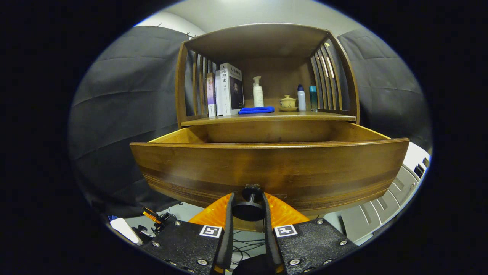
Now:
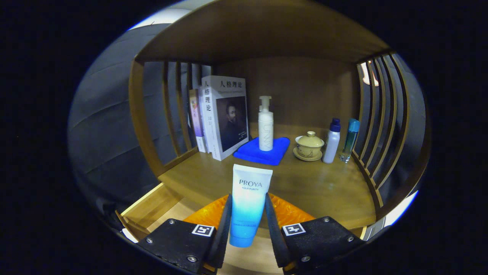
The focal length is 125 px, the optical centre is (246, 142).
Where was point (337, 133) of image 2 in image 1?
[303, 92]
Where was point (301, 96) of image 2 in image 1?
[277, 80]
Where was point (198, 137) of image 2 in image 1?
[210, 105]
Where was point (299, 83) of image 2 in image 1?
[275, 72]
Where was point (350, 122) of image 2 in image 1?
[310, 87]
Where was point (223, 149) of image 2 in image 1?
[232, 108]
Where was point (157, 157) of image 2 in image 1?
[185, 106]
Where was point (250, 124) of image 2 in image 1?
[245, 100]
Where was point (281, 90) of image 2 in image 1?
[264, 77]
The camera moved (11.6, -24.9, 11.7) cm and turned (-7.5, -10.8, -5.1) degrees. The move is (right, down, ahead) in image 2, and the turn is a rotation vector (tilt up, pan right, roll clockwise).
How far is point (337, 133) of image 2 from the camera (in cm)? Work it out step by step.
Same point in image 1: (303, 92)
Lens distortion: too large to triangulate
Depth by eye ≈ 25.1 cm
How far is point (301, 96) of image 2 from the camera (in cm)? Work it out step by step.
Same point in image 1: (277, 80)
Lens distortion: too large to triangulate
Depth by eye ≈ 35.0 cm
